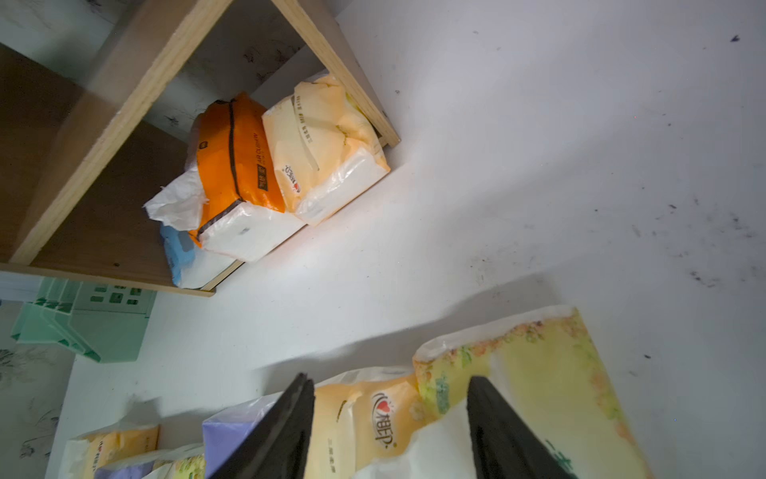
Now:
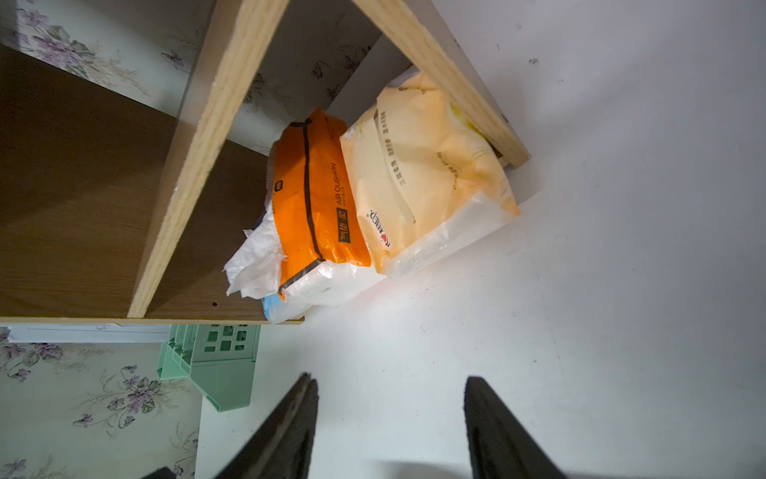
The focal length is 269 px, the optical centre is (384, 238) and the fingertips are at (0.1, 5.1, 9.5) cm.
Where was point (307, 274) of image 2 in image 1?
[227, 213]
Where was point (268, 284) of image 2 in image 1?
[190, 219]
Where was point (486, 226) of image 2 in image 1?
[369, 177]
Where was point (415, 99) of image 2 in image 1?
[322, 90]
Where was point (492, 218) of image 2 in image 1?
[372, 169]
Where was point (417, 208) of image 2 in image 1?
[320, 159]
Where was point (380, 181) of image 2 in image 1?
[294, 141]
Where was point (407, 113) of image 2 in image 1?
[316, 98]
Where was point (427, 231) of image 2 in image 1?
[327, 175]
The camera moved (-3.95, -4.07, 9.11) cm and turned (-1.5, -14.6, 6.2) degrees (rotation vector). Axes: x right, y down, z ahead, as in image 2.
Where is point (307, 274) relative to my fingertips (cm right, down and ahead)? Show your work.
In image 1: (227, 213)
Lens distortion: small, but non-square pixels can throw off triangulation
Depth by eye ≈ 19.3 cm
Right of the camera ≈ -5.5 cm
Down from the camera ≈ 2.4 cm
Offset = (right, down, depth) - fingertips = (-5.5, 2.4, 19.3) - (0.1, 5.1, 9.5) = (-5.6, -2.7, 9.8) cm
Between the fingers? no
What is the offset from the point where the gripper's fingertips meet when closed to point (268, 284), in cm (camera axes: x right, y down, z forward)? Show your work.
In image 1: (190, 219)
Lens distortion: small, but non-square pixels can throw off triangulation
Depth by eye ≈ 18.9 cm
Right of the camera ≈ -8.2 cm
Down from the camera ≈ 3.0 cm
Offset = (right, down, depth) - fingertips = (-8.2, 3.0, 18.9) - (0.1, 5.1, 9.5) = (-8.3, -2.1, 9.4) cm
Between the fingers? no
